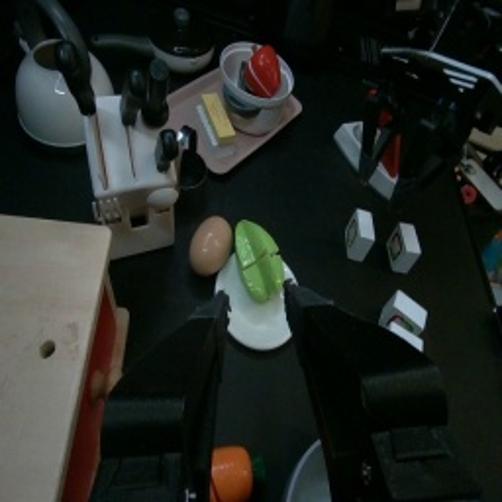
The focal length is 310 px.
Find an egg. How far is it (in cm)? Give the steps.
Location: (210, 244)
Opposite edges: (192, 237), (227, 254)
Span in the image = √((227 - 192)² + (254 - 237)²) = 39 px
Actual span ≈ 4.1 cm
Distance = focal length × actual span / span in the image = 310 × 4.1 / 39 = 32.6 cm
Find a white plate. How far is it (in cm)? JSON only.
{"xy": [257, 324], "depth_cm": 33.3}
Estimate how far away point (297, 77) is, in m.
0.59
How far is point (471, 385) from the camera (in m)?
0.36
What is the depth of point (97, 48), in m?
0.47
